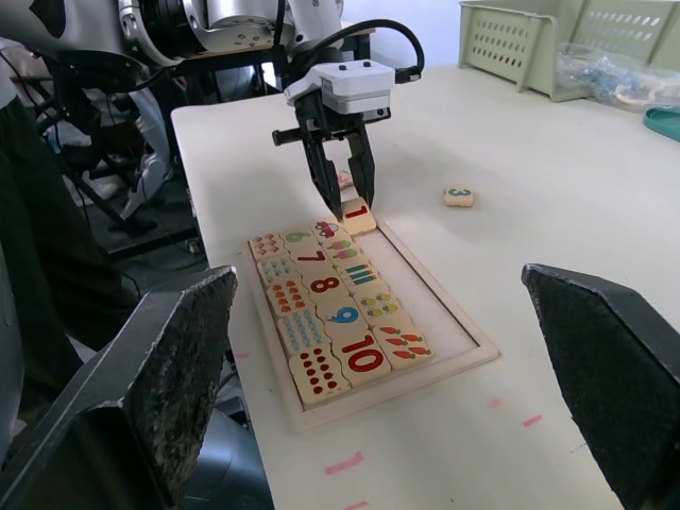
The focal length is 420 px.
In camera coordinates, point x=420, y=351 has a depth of 252 millimeters.
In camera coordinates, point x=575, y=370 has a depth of 81 millimeters.
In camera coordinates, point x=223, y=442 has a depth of 431 millimeters.
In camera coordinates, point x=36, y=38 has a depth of 317 millimeters.
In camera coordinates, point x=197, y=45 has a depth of 351 millimeters.
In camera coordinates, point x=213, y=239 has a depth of 383 millimeters.
